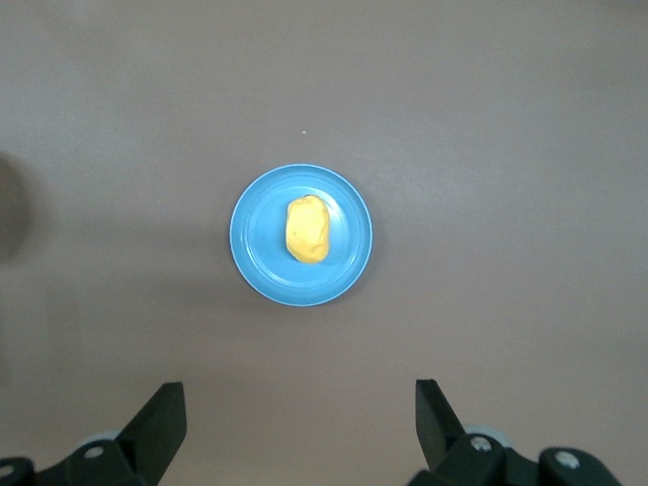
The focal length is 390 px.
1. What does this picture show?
A gripper is above a plain greyish surface where a lumpy yellow item sits on a round blue plate.
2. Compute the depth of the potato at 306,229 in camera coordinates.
around 510 millimetres
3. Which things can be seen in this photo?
A blue plate, a lumpy yellow object and two dark gripper fingers are in view.
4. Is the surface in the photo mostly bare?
Yes, mostly bare
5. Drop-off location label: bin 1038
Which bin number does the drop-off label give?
Bin 1038
